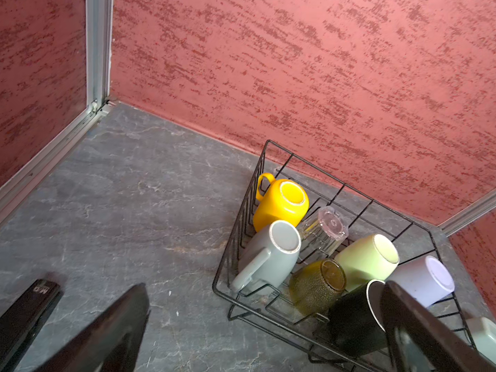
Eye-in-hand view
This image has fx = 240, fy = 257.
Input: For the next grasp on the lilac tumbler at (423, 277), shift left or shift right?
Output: Right.
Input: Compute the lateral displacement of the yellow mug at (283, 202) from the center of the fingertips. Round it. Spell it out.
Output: Right: three centimetres.
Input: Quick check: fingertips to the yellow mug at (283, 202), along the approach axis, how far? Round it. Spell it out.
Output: Twenty-seven centimetres.
